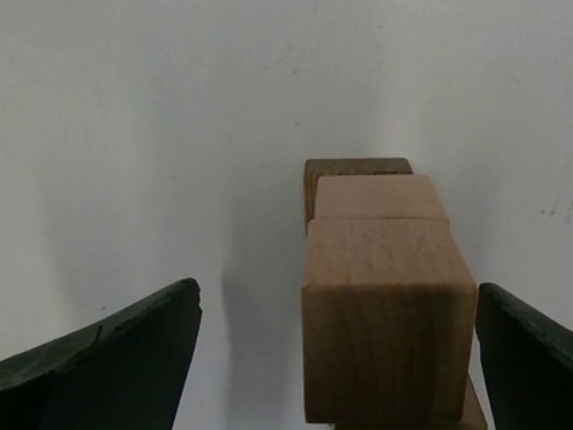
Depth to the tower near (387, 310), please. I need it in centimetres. 8.7 centimetres
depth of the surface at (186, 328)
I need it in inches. 5.6 inches
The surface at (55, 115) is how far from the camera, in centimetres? 15.8 centimetres
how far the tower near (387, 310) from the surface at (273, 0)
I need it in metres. 0.091 metres
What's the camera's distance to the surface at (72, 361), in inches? 3.6 inches
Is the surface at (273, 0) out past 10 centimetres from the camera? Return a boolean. True
